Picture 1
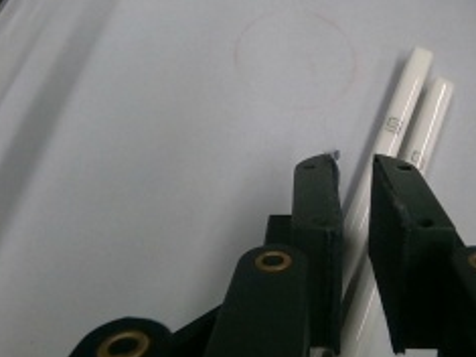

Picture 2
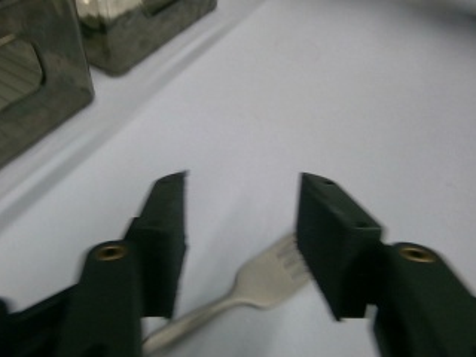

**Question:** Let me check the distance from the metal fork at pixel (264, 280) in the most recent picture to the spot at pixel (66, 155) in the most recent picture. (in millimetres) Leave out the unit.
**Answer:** 133

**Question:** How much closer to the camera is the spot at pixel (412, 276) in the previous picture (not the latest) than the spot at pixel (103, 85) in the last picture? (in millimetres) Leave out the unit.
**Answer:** 161

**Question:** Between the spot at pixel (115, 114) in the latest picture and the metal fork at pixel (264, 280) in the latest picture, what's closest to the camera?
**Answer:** metal fork at pixel (264, 280) in the latest picture

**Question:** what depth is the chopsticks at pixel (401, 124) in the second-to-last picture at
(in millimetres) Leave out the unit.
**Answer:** 131

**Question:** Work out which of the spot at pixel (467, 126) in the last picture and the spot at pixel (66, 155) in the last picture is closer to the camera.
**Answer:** spot at pixel (66, 155) in the last picture

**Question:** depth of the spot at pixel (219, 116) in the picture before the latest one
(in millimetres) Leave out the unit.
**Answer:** 134

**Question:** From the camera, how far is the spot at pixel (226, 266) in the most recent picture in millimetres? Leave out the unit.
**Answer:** 159

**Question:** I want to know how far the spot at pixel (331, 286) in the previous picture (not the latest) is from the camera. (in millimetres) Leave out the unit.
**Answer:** 70

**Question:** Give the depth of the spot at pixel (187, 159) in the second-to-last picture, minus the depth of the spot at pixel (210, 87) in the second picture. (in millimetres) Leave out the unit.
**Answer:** -113

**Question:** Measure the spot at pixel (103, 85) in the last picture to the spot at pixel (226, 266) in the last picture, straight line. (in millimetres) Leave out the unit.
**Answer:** 158

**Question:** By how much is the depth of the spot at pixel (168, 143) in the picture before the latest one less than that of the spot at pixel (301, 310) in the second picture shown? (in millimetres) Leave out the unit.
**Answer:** 20

